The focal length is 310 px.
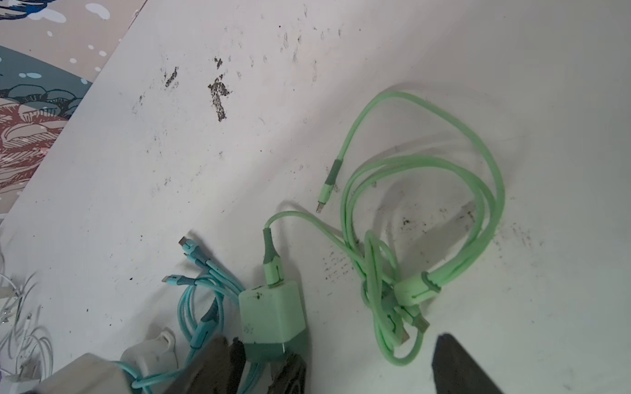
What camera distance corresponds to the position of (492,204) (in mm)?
170

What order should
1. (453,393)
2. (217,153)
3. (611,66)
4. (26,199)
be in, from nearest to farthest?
(453,393) → (611,66) → (217,153) → (26,199)

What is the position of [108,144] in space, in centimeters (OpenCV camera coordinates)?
(-27.6, -6.8, 42.7)

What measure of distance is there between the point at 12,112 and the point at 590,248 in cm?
73.3

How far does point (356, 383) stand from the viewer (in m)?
0.209

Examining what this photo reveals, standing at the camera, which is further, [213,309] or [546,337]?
[213,309]

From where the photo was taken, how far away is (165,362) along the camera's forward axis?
30.0 centimetres

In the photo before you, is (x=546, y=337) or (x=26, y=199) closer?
(x=546, y=337)

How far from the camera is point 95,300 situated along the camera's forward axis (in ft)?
1.317

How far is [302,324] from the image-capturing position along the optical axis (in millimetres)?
228

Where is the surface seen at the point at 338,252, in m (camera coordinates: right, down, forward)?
(0.017, 0.036, 0.224)

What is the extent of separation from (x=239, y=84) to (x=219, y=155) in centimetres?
6.7

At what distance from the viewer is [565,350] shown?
0.150 metres

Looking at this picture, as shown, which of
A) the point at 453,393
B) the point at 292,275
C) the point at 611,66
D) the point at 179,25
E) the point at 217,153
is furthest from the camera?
the point at 179,25

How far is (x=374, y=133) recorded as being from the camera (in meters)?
0.214

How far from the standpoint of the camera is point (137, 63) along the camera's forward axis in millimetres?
409

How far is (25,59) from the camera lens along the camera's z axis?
45.8 cm

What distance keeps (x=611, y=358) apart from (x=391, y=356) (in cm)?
10.7

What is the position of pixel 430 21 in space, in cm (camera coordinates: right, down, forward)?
(7.9, -11.2, 19.8)

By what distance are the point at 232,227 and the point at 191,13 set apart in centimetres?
24.7

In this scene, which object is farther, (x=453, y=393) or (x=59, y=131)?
(x=59, y=131)

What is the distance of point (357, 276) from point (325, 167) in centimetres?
7.8

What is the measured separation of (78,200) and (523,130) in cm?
53.5
